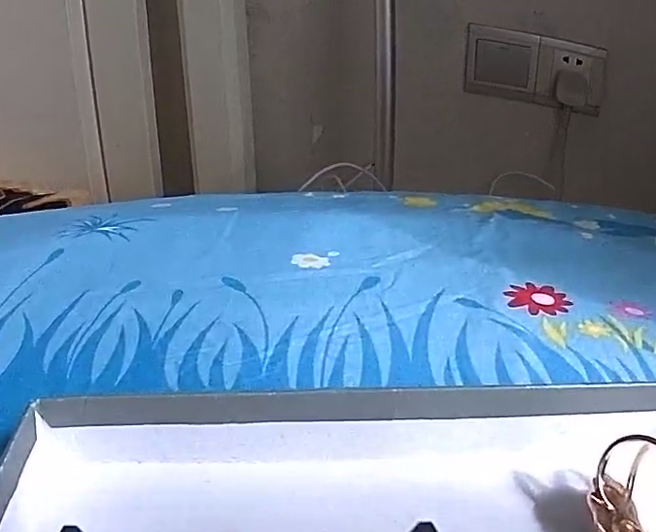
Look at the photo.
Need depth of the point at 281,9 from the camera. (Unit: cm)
I'd say 69.7 centimeters.
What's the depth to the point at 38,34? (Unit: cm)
It's 69.4 centimeters away.
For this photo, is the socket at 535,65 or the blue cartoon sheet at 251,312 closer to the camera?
Going with the blue cartoon sheet.
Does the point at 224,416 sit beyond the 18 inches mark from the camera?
no
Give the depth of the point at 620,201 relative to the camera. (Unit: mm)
736 millimeters, roughly.
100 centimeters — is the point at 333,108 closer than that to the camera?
yes
